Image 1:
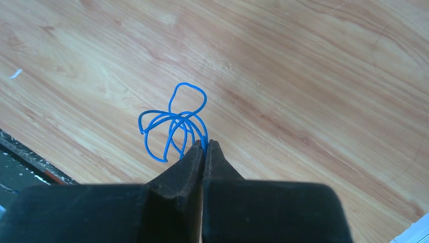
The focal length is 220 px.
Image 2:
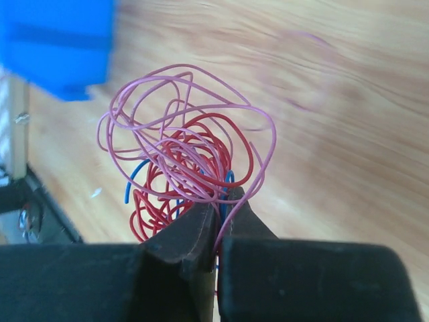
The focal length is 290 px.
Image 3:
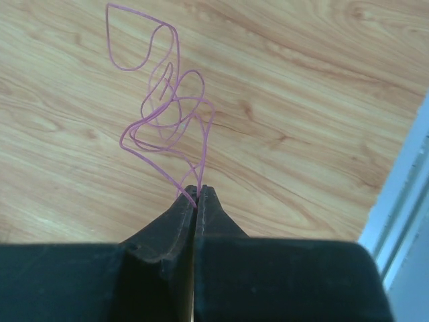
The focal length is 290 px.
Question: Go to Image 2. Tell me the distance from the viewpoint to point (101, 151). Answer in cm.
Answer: 40 centimeters

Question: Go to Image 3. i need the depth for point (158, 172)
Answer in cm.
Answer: 26 centimeters

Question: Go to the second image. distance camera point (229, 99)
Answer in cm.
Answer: 24 centimeters

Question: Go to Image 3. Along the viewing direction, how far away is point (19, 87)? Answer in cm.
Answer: 25 centimeters

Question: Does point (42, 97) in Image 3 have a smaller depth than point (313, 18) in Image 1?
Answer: no

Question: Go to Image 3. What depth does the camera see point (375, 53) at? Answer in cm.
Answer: 25 centimeters

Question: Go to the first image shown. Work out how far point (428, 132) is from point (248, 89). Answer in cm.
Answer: 18 centimeters

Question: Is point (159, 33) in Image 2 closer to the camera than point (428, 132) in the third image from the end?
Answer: no

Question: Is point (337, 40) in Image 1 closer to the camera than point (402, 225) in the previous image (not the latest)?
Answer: no

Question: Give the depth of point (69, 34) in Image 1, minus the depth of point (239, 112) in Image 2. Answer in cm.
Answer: 5 centimeters

